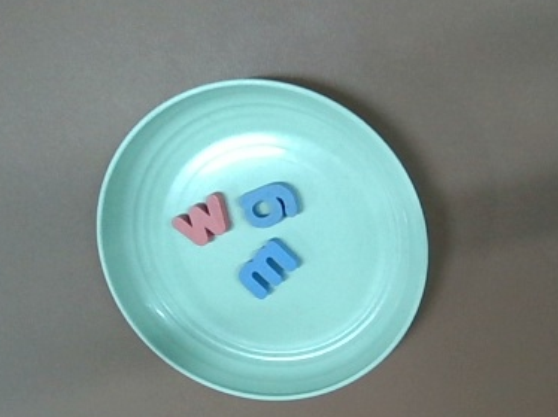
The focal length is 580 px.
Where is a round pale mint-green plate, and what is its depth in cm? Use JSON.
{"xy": [233, 137], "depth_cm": 33.7}
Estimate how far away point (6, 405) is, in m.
0.434
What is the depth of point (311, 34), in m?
0.320
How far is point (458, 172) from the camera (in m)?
0.338
